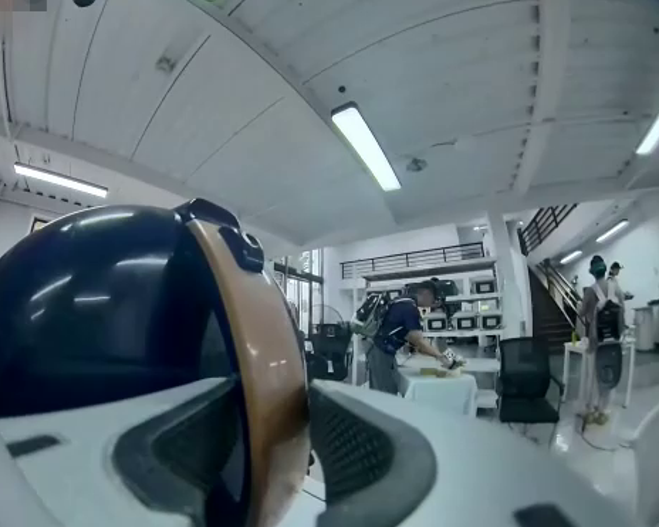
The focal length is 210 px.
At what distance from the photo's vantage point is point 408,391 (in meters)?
1.693

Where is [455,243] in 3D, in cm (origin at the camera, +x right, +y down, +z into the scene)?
(471.5, -76.2, 789.3)

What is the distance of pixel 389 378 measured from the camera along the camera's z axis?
208.5 cm

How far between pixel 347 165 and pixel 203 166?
165.2cm

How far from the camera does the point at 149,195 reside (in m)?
2.273

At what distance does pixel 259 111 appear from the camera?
1.574 metres

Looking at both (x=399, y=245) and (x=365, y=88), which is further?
(x=399, y=245)

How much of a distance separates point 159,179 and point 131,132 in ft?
2.435

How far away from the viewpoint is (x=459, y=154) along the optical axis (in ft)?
7.322

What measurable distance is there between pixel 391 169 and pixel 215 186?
2124 mm

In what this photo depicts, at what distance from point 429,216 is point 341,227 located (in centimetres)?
151.0

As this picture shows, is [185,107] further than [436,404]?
No

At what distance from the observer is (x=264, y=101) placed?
1.495 metres

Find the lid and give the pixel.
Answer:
(88, 313)

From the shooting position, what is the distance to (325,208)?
329.5cm

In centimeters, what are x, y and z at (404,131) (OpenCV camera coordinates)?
(76.4, -126.2, 195.3)

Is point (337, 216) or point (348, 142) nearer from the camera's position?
point (348, 142)

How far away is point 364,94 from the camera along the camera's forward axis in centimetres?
155.4
